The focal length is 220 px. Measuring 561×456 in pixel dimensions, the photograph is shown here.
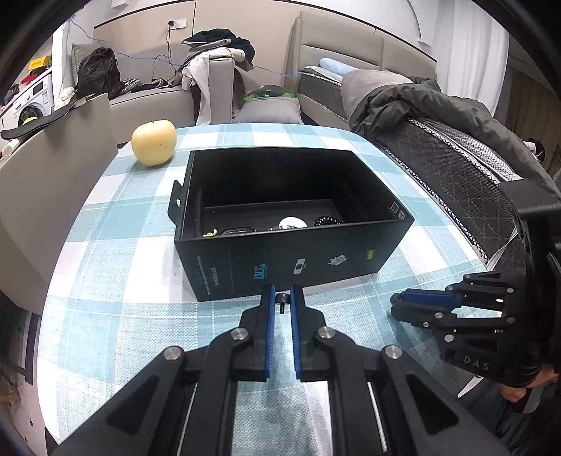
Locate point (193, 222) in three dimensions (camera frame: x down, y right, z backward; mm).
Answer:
(-13, -67, -157)

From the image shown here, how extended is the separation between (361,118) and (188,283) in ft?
2.79

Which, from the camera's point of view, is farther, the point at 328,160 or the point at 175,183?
the point at 328,160

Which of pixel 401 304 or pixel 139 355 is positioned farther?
pixel 401 304

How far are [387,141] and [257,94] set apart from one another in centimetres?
113.1

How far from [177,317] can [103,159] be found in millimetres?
390

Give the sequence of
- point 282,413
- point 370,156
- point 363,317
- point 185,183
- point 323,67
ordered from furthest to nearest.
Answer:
1. point 323,67
2. point 370,156
3. point 363,317
4. point 185,183
5. point 282,413

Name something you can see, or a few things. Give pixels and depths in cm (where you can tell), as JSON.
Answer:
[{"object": "coiled band", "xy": [326, 221]}, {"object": "black box", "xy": [291, 259], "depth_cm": 14.3}]

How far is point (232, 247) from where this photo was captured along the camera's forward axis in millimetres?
120

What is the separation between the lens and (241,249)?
0.12 meters

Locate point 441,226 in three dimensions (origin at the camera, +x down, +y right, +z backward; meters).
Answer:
(-0.020, 0.263, -0.278)

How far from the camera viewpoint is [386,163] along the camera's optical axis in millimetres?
399

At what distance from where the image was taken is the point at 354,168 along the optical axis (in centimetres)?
21.5

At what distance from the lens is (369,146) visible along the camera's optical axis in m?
0.46

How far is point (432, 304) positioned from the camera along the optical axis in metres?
0.15

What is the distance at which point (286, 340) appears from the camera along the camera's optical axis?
147 millimetres

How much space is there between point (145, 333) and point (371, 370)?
0.507 feet

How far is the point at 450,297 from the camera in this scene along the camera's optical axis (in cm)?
13.4
